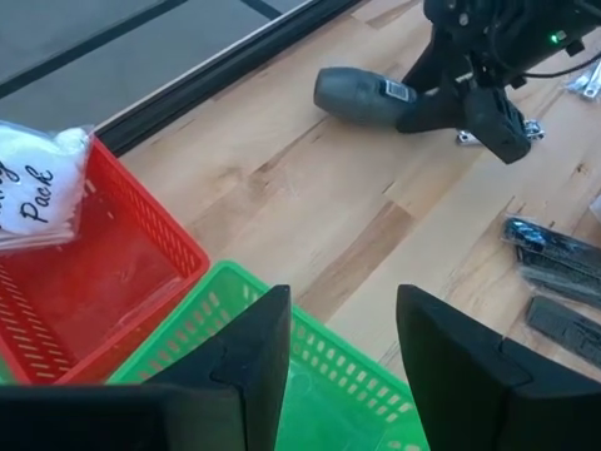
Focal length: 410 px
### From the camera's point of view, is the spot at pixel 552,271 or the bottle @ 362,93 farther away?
The more distant is the bottle @ 362,93.

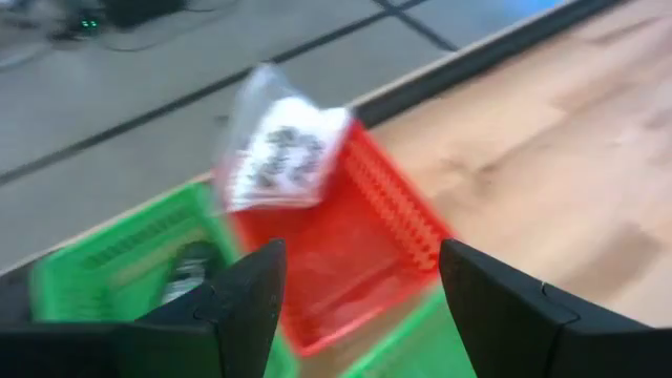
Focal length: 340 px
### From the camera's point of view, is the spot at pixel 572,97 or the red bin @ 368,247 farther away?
The more distant is the spot at pixel 572,97.

